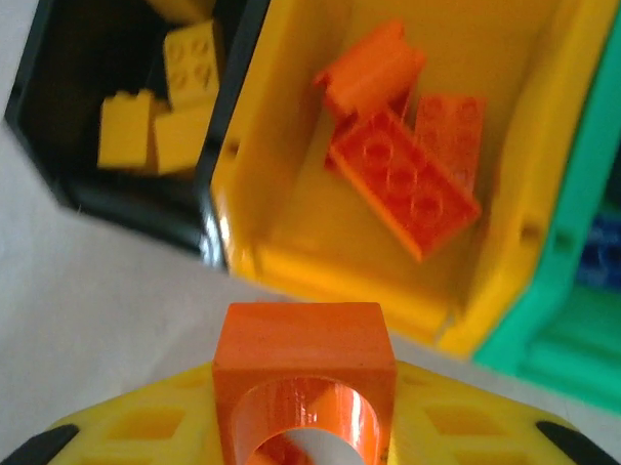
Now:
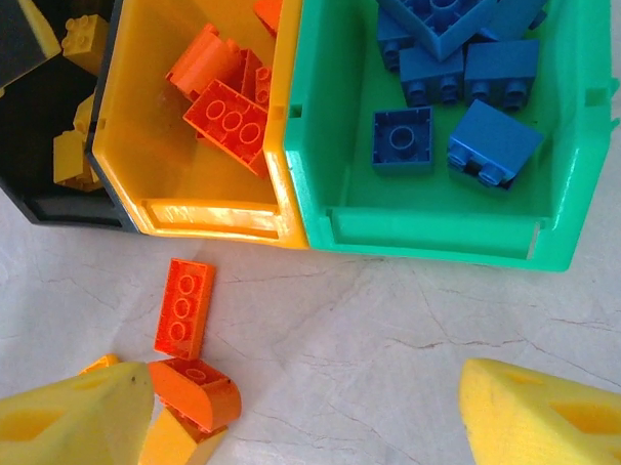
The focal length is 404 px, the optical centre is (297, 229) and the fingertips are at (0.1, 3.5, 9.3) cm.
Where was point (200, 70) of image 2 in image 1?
[370, 86]
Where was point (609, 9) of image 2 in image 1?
out of view
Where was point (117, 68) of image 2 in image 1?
[263, 67]
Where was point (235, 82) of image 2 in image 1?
[400, 107]
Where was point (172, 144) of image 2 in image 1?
[288, 164]
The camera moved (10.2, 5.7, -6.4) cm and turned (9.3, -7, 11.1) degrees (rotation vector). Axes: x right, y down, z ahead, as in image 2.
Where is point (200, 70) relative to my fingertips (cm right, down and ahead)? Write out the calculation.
Same point in image 1: (370, 86)
Lens distortion: small
Without the rotation = (370, 86) rotated by (-9.3, 7, -11.1) degrees = (395, 138)
Parallax in x = 395 - 200 = 195 px
Pixels from centre = 395 - 297 = 98 px
Depth = (focal length × move right - pixels from centre × move ahead) / parallax = (404 × 10.2 - 98 × (-6.4)) / 195 = (4120.8 - (-627.2)) / 195 = 4748 / 195 = 24.3 cm
Right of the camera = (x - centre x) × depth / focal length = (200 - 297) × 24.3 / 404 = -5.8 cm
Down from the camera = (y - centre y) × depth / focal length = (70 - 229) × 24.3 / 404 = -9.6 cm
Offset = (right, down, depth) - fingertips = (-5.8, -9.6, 24.3) - (0.1, 3.5, 9.3) = (-5.9, -13.1, 15.0) cm
If I closed now, would that point be between the fingertips? no
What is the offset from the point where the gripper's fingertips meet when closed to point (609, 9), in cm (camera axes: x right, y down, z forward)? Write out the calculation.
Same point in image 1: out of view, so can't triangulate
Estimated depth ≈ 14.0 cm
Right of the camera = (x - centre x) × depth / focal length = (609 - 297) × 14.0 / 404 = 10.8 cm
Down from the camera = (y - centre y) × depth / focal length = (9 - 229) × 14.0 / 404 = -7.6 cm
Offset = (right, down, depth) - fingertips = (10.8, -7.6, 14.0) - (0.1, 3.5, 9.3) = (10.7, -11.1, 4.7) cm
If I closed now, would that point be between the fingertips? no
